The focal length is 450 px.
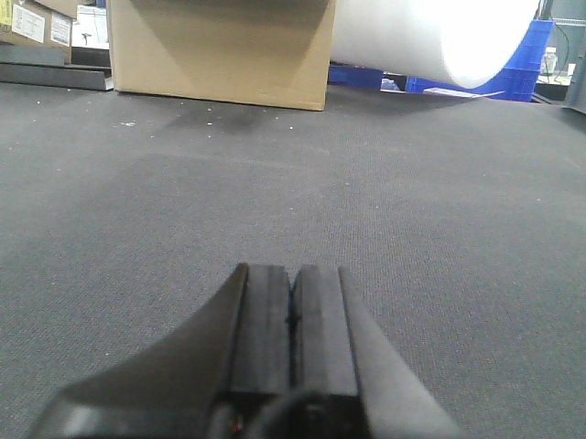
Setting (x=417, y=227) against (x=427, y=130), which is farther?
(x=427, y=130)

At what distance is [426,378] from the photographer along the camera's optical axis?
0.274 metres

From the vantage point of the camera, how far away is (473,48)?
105.4cm

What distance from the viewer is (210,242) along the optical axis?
1.331ft

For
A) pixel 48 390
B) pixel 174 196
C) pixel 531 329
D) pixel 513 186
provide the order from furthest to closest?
1. pixel 513 186
2. pixel 174 196
3. pixel 531 329
4. pixel 48 390

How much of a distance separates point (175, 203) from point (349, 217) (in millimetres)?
185

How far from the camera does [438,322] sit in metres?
0.324

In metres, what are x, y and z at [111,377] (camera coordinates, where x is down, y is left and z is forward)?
(0.026, 0.025, 0.067)

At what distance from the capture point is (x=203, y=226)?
43.4 centimetres

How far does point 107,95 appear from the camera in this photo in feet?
3.115

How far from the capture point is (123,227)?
42.3 cm

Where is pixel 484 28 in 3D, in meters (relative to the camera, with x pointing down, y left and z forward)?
(-0.396, -0.469, 1.055)

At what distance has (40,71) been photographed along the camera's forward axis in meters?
0.981

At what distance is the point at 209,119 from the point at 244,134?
107 mm

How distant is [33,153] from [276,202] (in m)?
0.343

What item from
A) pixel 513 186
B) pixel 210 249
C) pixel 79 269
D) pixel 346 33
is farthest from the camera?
pixel 346 33

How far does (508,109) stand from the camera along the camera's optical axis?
42.96 inches

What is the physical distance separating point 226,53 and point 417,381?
2.991ft

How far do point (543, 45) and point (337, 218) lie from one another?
1312 mm

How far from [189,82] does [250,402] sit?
930mm

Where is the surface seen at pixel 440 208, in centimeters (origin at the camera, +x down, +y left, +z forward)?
(1.1, -18.0, 51.6)

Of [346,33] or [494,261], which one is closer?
[494,261]

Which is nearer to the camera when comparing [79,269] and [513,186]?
[79,269]
